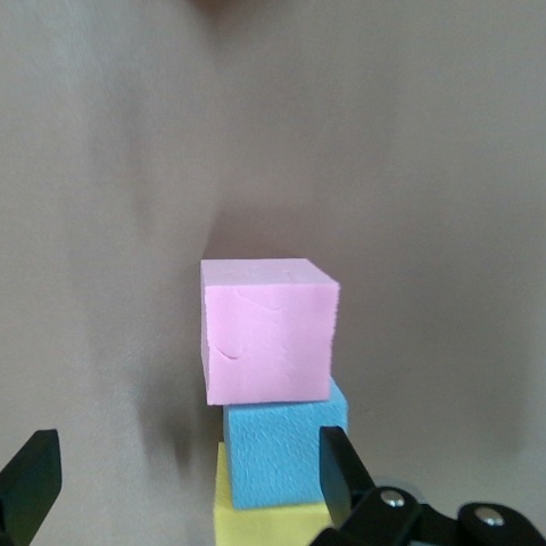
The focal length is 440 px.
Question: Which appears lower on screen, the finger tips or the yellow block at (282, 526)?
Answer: The yellow block at (282, 526)

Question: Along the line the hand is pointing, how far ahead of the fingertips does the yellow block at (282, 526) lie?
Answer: About 0.033 meters

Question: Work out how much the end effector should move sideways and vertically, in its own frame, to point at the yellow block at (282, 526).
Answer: 0.041 meters right, then 0.062 meters down

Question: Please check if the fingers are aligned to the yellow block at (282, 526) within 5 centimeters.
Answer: No

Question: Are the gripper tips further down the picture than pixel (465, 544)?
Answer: No

